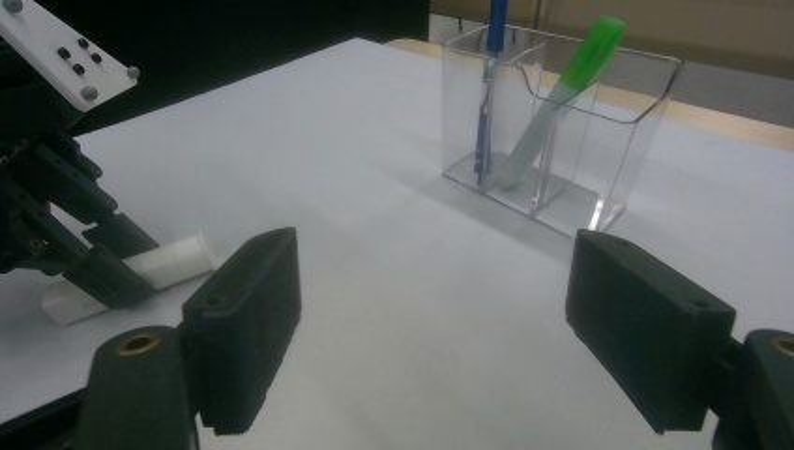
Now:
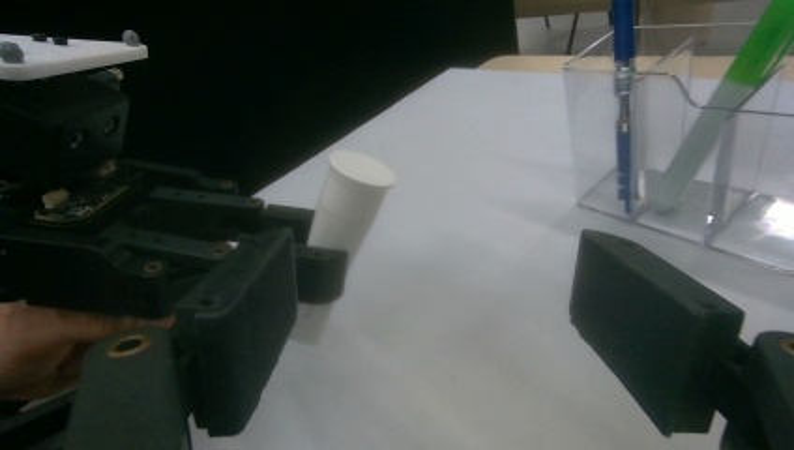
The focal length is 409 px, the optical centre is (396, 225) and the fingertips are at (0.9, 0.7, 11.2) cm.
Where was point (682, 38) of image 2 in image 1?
[538, 41]
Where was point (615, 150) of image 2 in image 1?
[476, 130]
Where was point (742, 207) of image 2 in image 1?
[563, 191]
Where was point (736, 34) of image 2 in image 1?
[573, 48]
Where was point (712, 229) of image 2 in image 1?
[536, 205]
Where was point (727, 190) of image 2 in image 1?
[549, 173]
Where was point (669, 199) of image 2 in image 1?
[512, 178]
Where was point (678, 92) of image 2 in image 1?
[525, 85]
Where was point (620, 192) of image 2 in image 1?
[476, 166]
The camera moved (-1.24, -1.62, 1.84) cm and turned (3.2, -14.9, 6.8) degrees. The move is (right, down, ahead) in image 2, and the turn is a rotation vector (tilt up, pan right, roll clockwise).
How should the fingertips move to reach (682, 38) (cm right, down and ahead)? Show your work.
Match in image 1: (538, 41)
Lens distortion: small
Corrected for the turn = (538, 41) rotated by (-3.2, 14.9, -6.8) degrees = (641, 23)
Shift in x = 641 - 682 = -41 px
Pixels from centre = 641 - 396 = 245 px
Depth = (focal length * move right - pixels from centre * move ahead) / shift = (409 * (-1.24) - 245 * 1.84) / (-41) = (-507.16 - 450.8) / (-41) = -957.96 / (-41) = 23.4 cm
Right of the camera: about 16.6 cm
Down from the camera: about -10.8 cm
Offset = (right, down, depth) - fingertips = (16.6, -10.8, 23.4) - (0.9, 0.7, 11.2) = (15.7, -11.5, 12.2) cm
If I closed now, would that point be between the fingertips? no
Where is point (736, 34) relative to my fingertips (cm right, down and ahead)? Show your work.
Match in image 1: (573, 48)
Lens distortion: small
Corrected for the turn = (573, 48) rotated by (-3.2, 14.9, -6.8) degrees = (686, 20)
Shift in x = 686 - 736 = -50 px
Pixels from centre = 686 - 396 = 290 px
Depth = (focal length * move right - pixels from centre * move ahead) / shift = (409 * (-1.24) - 290 * 1.84) / (-50) = (-507.16 - 533.6) / (-50) = -1040.76 / (-50) = 20.8 cm
Right of the camera: about 17.5 cm
Down from the camera: about -9.8 cm
Offset = (right, down, depth) - fingertips = (17.5, -9.8, 20.8) - (0.9, 0.7, 11.2) = (16.6, -10.5, 9.6) cm
If I closed now, would that point be between the fingertips? no
